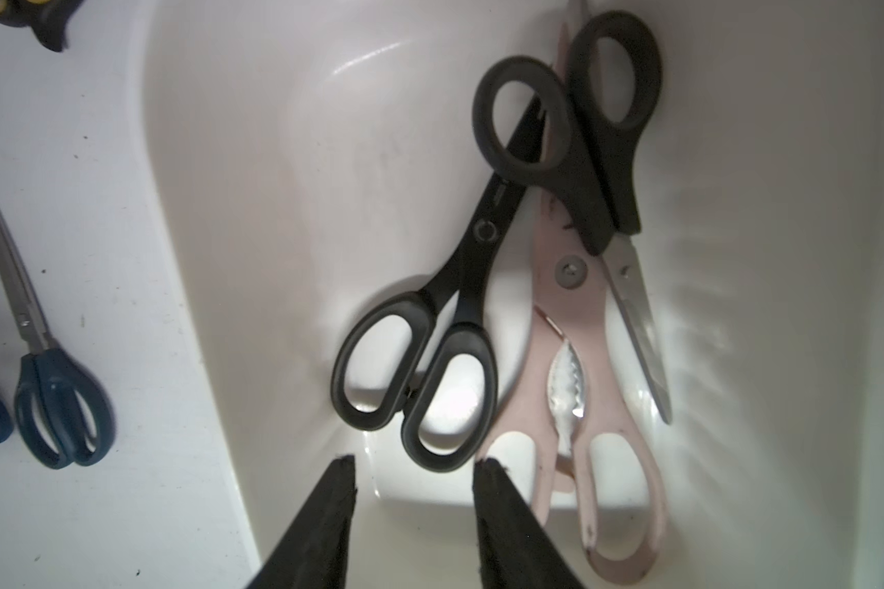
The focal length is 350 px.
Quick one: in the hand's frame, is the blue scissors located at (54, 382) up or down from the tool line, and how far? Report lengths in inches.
down 2

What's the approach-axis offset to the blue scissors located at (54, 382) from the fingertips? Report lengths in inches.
4

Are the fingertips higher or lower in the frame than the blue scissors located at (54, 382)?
lower

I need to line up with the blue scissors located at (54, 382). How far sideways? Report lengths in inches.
left 8

